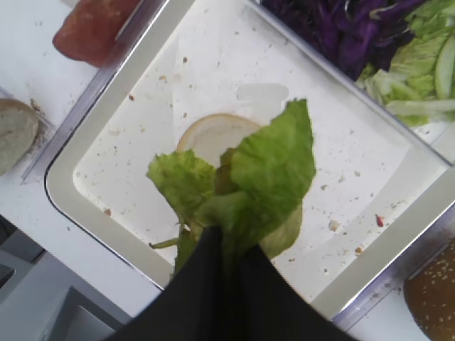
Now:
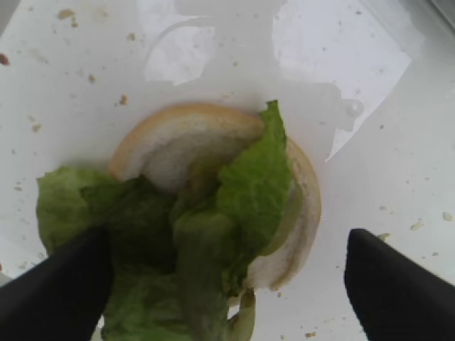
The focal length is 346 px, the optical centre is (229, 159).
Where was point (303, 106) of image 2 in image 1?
[270, 114]
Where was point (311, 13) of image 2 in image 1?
[269, 72]
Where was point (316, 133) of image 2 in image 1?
hidden
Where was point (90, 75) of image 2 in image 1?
[170, 104]
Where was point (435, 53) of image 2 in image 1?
[328, 87]
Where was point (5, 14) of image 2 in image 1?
[136, 78]
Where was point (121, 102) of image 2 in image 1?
[183, 116]
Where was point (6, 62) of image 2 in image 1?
[133, 99]
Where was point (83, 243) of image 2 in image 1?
on the gripper
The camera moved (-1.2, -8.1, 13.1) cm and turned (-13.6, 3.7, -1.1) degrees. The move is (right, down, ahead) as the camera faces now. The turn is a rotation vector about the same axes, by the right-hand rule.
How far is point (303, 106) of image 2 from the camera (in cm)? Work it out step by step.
Same point in image 1: (270, 114)
Lens distortion: small
With the camera's turn undone = (270, 114) rotated by (13.6, -3.7, 1.1) degrees = (251, 27)
Shift in y = 27 - 106 = -79 px
Pixels from centre = 27 - 159 = -132 px
Depth = (focal length · move down - pixels from centre · move ahead) / shift = (346 · (-8.1) - (-132) · 13.1) / (-79) = (-2802.6 - (-1729.2)) / (-79) = -1073.4 / (-79) = 13.6 cm
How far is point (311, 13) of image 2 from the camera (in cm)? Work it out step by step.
Same point in image 1: (269, 72)
Lens distortion: small
With the camera's turn undone = (269, 72) rotated by (13.6, -3.7, 1.1) degrees = (252, -21)
Shift in x = 252 - 311 = -59 px
Pixels from centre = 252 - 229 = 23 px
Depth = (focal length · move right - pixels from centre · move ahead) / shift = (346 · (-1.2) - 23 · 13.1) / (-59) = (-415.2 - 301.3) / (-59) = -716.5 / (-59) = 12.1 cm
